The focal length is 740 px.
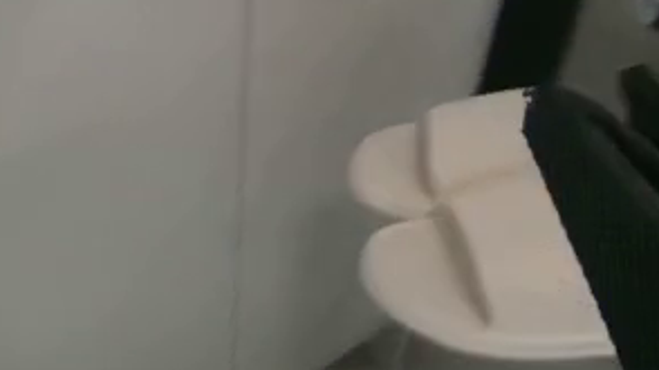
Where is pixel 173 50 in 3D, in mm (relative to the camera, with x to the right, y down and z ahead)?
(-69, -59, 313)

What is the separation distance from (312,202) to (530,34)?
206 mm

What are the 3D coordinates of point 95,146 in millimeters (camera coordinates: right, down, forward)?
(-101, -16, 306)

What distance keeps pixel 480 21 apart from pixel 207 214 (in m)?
0.231

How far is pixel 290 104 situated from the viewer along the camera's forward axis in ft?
1.291

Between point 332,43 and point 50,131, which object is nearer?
point 50,131

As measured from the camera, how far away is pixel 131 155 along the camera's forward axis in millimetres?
325

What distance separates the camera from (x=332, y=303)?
560mm

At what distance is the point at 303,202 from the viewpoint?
1.485ft

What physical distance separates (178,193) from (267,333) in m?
0.175

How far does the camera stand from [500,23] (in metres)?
0.513

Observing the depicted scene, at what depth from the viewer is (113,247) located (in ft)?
1.134

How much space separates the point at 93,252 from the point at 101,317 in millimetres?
45

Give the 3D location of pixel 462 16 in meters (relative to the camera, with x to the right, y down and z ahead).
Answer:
(0.082, -0.107, 0.478)

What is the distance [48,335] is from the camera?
341 mm

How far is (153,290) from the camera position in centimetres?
38.5

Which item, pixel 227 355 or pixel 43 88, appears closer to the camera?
pixel 43 88

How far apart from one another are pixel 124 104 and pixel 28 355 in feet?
0.437

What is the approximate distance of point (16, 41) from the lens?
0.253 metres

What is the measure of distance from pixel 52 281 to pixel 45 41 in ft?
0.391

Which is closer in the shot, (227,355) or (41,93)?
(41,93)
